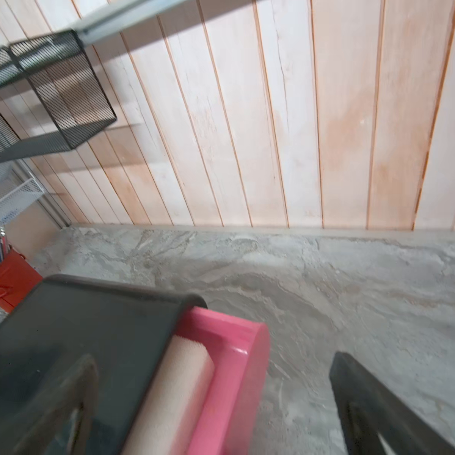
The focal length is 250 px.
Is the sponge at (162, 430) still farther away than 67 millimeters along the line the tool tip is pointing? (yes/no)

No.

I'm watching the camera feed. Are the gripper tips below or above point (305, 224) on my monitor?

Below.

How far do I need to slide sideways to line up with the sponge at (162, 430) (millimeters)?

left 36

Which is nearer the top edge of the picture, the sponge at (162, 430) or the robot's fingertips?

The robot's fingertips.

